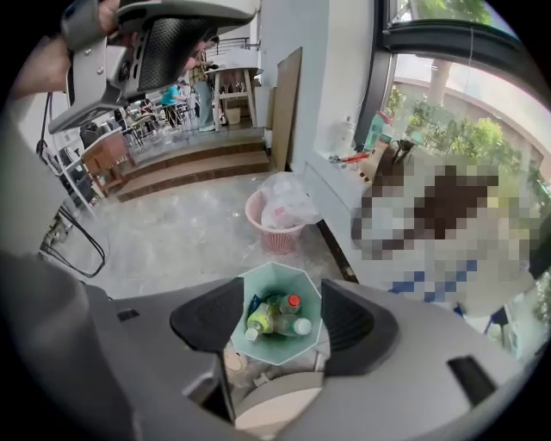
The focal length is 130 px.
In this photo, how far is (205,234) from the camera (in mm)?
693

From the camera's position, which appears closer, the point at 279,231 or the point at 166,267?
the point at 279,231

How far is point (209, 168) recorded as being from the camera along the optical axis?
106.2 cm

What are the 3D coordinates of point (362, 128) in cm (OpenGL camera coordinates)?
(45.0, 47.0, -54.5)

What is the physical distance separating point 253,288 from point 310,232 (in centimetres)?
47.9

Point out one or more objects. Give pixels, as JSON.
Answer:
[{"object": "trash bin", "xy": [245, 321]}]

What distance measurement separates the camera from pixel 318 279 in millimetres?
549

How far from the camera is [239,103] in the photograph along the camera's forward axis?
1.758 m

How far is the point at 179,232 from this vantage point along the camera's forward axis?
68.7cm

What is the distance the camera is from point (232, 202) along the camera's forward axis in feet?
2.912

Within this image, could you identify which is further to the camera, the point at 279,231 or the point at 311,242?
the point at 311,242

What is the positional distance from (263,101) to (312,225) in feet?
4.905

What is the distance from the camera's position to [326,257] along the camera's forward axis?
0.626 metres

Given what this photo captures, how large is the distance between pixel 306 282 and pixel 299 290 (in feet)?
0.191

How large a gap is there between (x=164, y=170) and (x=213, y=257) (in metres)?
1.202

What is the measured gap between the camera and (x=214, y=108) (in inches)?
48.63

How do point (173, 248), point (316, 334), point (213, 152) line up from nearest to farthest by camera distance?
point (316, 334)
point (173, 248)
point (213, 152)

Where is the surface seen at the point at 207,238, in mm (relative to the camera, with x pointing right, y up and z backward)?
(-403, -124, -678)
